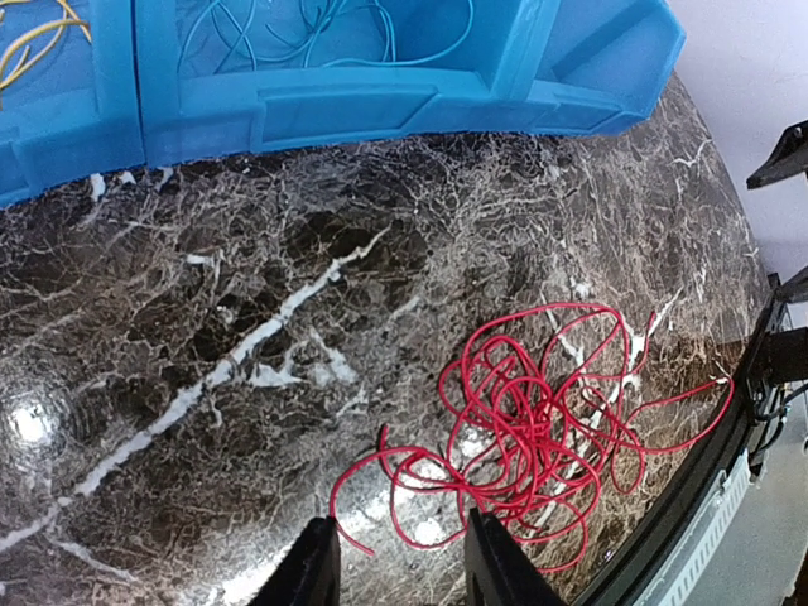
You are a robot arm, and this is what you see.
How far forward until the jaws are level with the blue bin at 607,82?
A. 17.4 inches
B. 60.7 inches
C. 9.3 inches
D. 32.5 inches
C
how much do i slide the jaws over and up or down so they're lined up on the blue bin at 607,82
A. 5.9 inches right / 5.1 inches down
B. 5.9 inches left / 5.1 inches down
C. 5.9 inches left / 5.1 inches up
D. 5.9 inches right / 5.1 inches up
D
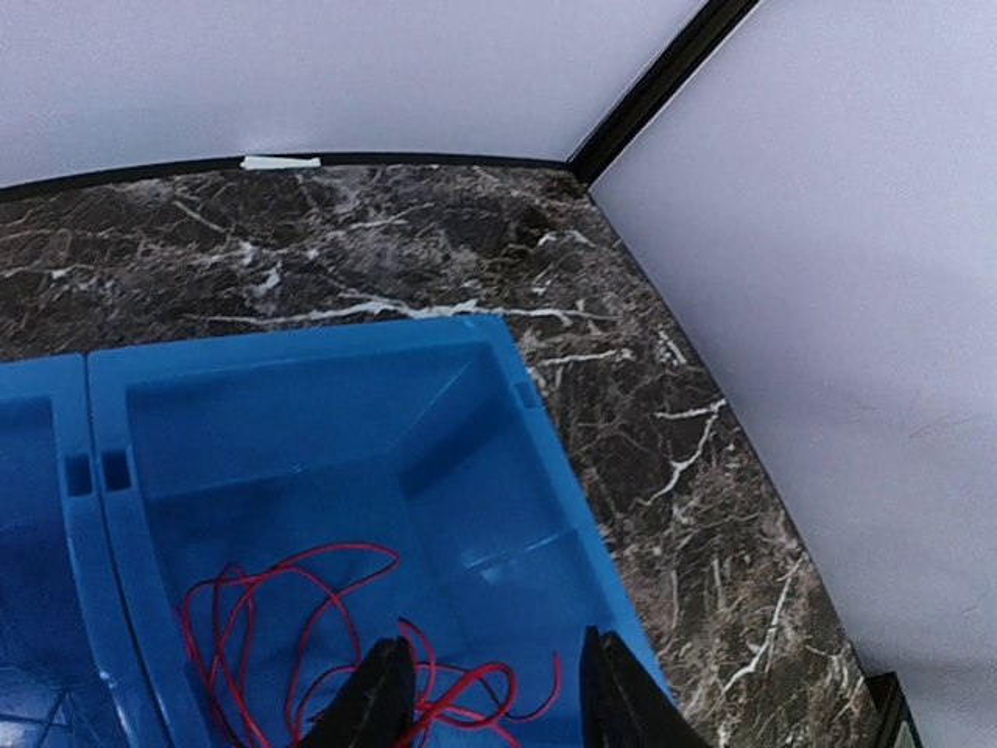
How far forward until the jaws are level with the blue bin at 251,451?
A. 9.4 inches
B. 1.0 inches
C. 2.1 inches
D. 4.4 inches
D
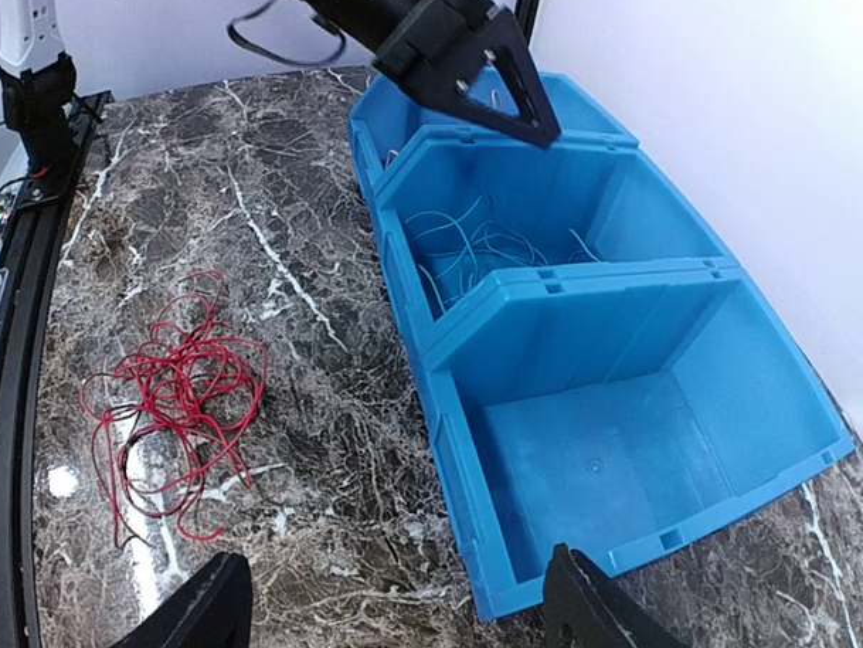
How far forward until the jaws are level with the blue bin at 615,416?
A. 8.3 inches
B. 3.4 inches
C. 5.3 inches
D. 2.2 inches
A
